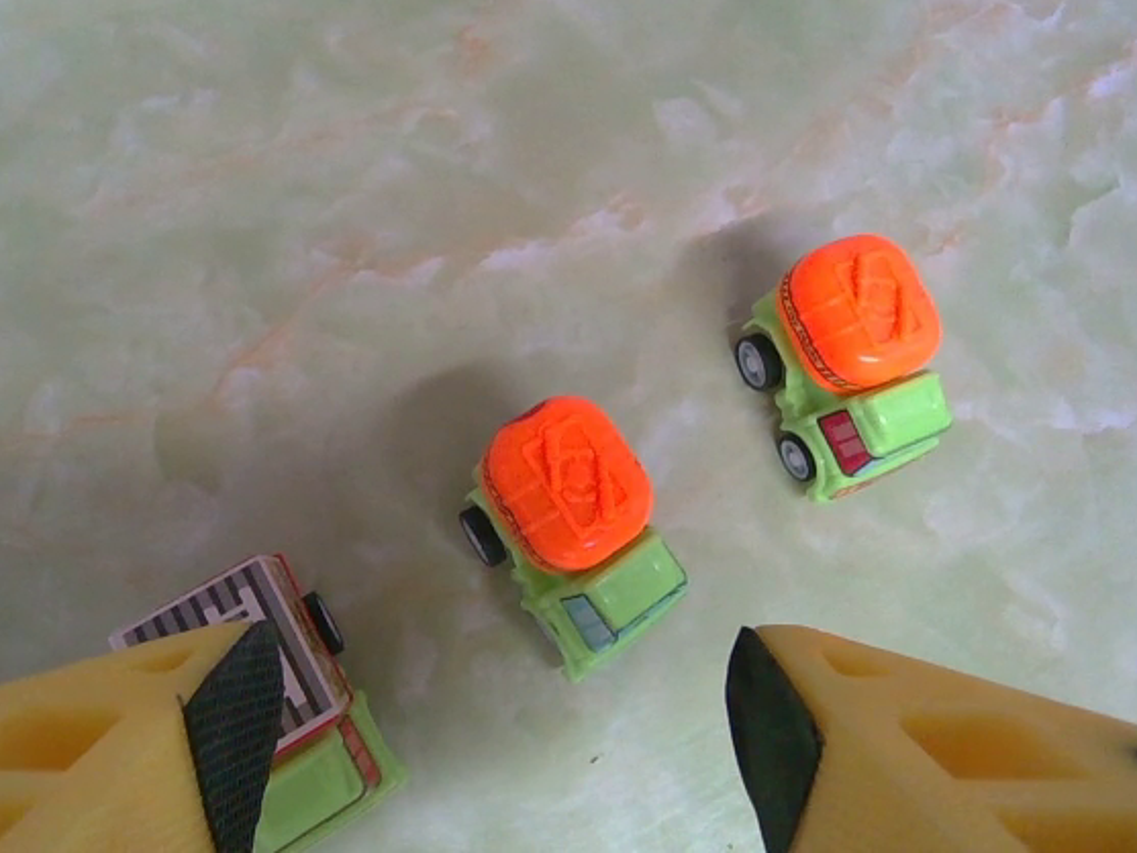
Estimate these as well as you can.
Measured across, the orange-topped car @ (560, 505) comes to 45 mm.
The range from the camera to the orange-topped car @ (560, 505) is 137 mm.
